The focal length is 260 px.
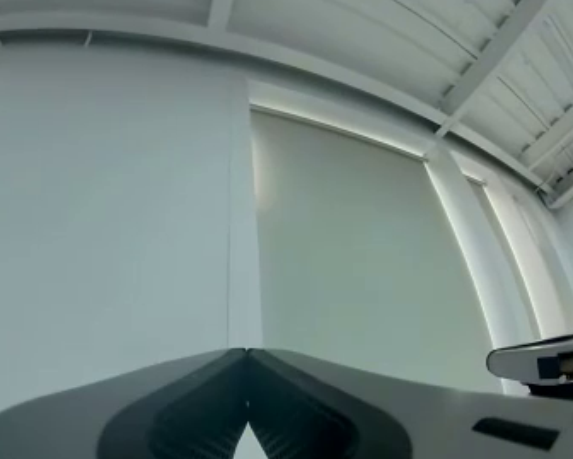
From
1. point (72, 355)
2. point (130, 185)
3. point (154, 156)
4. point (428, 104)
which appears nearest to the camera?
point (72, 355)

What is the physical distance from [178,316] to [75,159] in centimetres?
62.9

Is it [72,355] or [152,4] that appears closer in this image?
[72,355]

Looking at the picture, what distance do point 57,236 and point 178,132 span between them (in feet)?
1.911

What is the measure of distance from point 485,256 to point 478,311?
37.3 cm

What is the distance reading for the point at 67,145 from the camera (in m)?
0.679

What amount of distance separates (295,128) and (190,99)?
0.696 metres

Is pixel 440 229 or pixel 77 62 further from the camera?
pixel 440 229

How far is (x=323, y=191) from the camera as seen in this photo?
131.8cm

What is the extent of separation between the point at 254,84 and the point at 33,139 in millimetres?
1157

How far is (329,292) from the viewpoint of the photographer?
102.5 cm

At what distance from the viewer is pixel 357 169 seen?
5.134ft

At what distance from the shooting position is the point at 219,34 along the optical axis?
3.856 ft

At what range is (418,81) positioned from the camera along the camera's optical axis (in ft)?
5.868

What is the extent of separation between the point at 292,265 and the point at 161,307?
55.4 cm

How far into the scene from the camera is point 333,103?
1.554m

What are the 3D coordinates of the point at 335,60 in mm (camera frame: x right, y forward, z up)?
(361, 1590, 1166)

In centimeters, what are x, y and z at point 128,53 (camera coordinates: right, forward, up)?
(-83.8, 107.1, 97.2)

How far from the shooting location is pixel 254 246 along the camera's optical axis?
0.781m

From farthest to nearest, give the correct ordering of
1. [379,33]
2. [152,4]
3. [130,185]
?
[379,33]
[152,4]
[130,185]

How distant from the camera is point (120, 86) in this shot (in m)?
0.924

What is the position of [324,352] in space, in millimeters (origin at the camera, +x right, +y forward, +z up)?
(144, 880, -442)

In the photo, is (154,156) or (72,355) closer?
(72,355)
